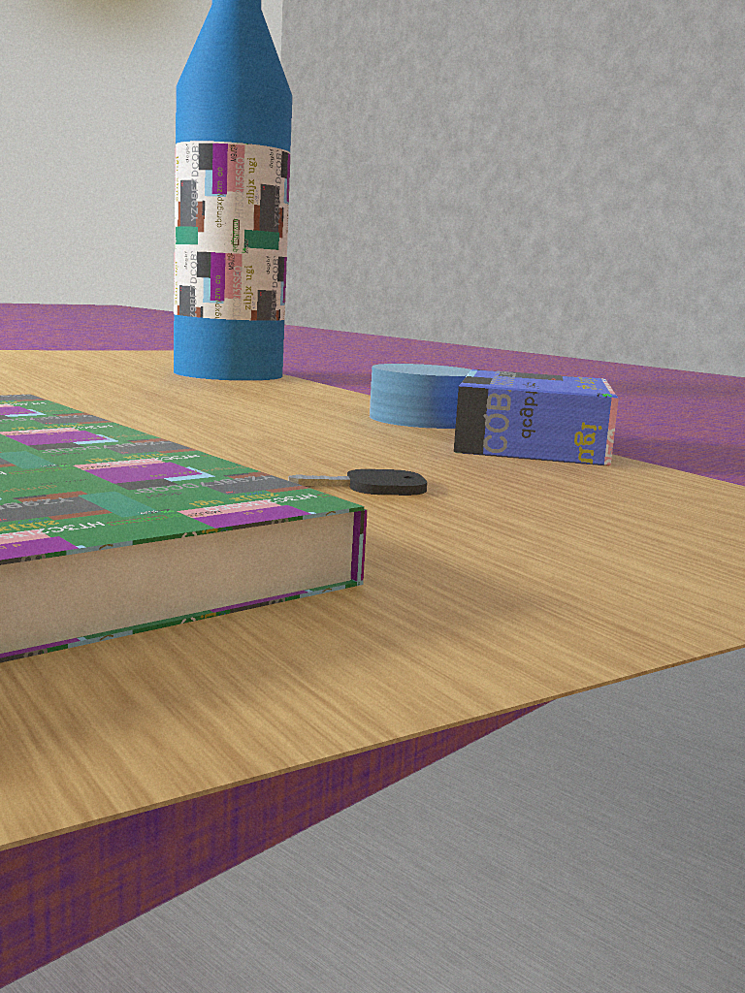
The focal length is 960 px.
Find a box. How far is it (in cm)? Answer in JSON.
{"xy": [535, 417], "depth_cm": 41.1}
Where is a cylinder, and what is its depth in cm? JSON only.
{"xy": [415, 395], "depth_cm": 48.3}
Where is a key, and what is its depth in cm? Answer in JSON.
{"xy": [371, 481], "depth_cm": 33.7}
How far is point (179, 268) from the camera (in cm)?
63.6
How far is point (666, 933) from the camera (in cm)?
123.2
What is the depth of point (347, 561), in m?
0.234
